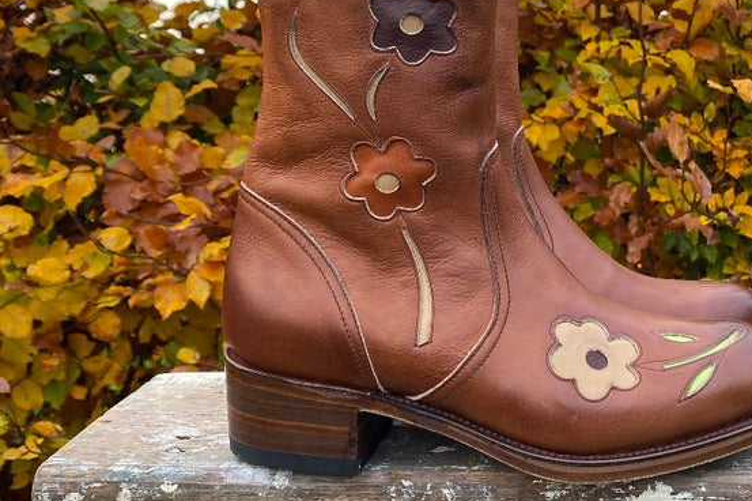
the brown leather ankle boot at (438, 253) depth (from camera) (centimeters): 66.6
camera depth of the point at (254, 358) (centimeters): 66.5
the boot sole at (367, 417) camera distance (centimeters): 68.2
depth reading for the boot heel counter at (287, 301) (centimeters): 66.3
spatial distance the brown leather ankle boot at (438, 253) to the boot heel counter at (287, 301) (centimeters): 8.1
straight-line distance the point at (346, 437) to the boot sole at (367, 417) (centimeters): 2.3
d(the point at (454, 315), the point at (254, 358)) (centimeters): 10.6
